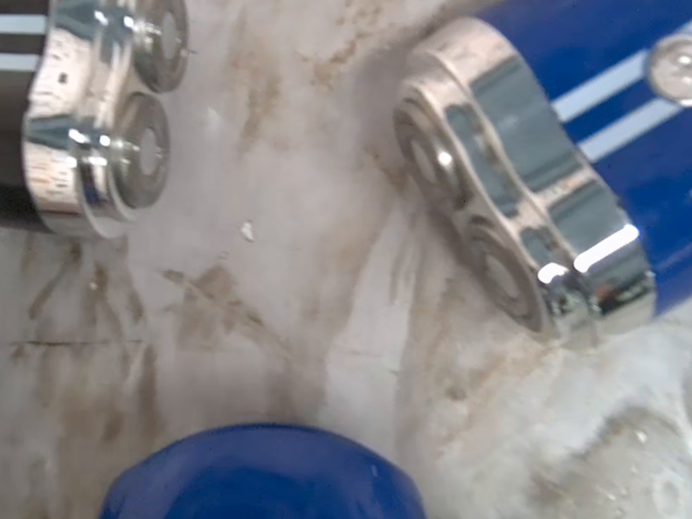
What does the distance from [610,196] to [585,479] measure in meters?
0.053

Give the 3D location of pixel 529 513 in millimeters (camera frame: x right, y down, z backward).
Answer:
(33, 44, -114)

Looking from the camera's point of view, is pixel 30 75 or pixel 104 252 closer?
pixel 30 75

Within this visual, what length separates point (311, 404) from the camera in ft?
0.385

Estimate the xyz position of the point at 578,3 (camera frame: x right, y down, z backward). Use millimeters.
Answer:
(36, -37, -98)

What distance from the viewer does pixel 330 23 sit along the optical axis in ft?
0.428

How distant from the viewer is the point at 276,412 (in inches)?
4.61

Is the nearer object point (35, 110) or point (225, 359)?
point (35, 110)

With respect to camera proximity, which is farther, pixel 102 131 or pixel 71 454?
pixel 71 454

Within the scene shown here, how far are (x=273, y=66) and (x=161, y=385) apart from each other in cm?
6.9

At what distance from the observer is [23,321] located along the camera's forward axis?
0.395 feet

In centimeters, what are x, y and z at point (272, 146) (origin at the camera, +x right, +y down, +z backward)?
(-1.7, -2.3, -12.6)

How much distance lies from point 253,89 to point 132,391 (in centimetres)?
6.6

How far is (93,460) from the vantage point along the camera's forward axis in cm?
11.6

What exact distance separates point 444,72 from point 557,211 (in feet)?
0.090

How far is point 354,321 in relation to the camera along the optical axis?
12.0 cm

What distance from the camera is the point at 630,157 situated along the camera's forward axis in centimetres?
8.9

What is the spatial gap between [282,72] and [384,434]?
0.075 metres

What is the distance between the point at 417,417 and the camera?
0.117 meters

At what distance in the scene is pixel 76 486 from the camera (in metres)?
0.115

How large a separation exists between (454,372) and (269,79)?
70 mm
